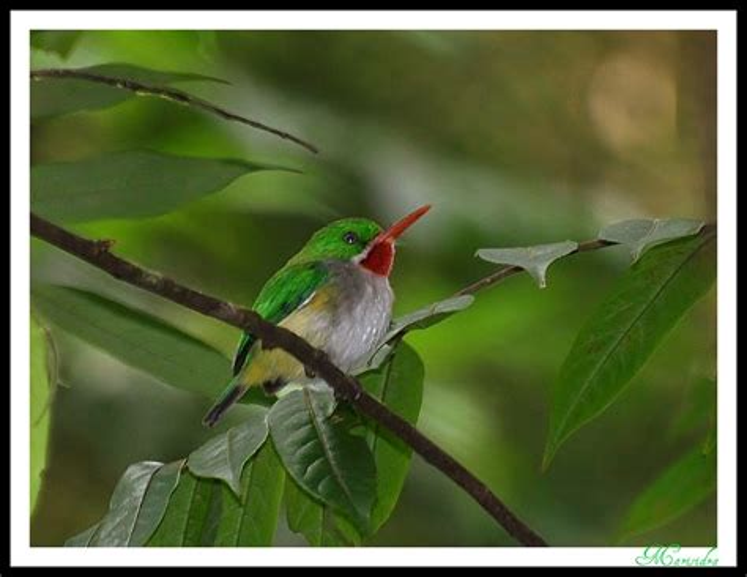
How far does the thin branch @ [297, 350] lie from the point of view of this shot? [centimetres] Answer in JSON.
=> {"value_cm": 63.7}
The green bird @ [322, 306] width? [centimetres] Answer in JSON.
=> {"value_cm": 4.9}
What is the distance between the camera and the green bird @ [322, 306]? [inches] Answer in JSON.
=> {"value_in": 31.0}
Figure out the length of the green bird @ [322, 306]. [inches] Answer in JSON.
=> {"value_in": 4.8}
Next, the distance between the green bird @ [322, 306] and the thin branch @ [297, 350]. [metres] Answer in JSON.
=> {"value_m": 0.150}
